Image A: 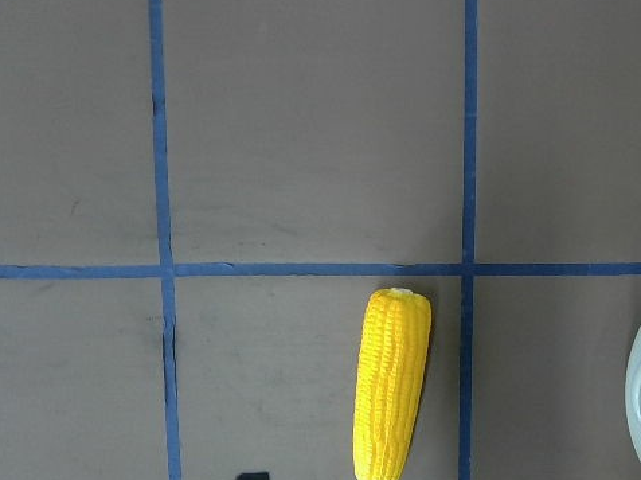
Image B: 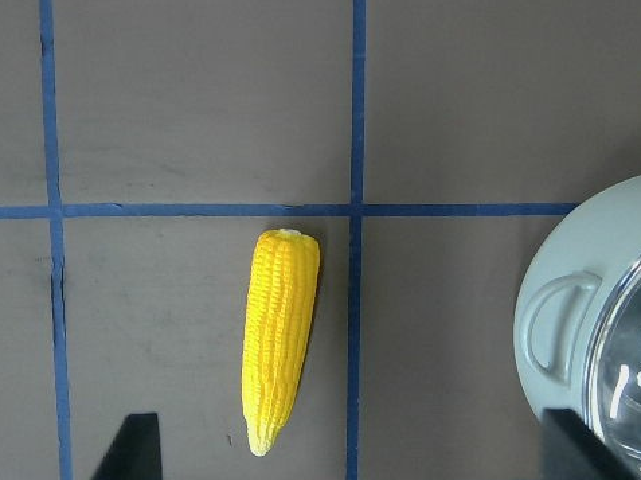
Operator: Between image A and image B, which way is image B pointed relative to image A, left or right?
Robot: Right.
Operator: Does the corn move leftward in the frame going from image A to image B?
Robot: Yes.
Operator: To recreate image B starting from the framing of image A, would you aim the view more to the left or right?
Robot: Right.
